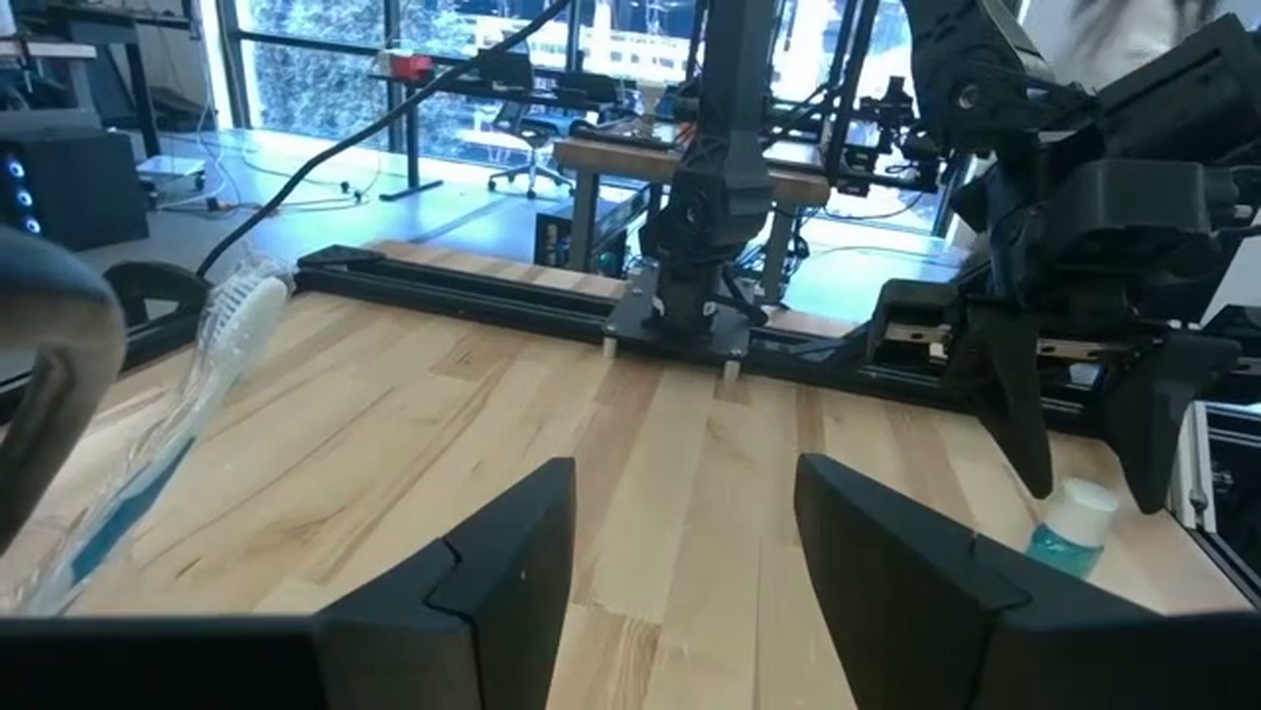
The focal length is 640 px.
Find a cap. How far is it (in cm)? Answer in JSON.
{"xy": [1084, 503], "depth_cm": 26.8}
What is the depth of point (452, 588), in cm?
6.2
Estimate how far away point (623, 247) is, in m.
2.591
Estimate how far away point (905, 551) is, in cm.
7.2
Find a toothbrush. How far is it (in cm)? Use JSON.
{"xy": [251, 296], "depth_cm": 19.4}
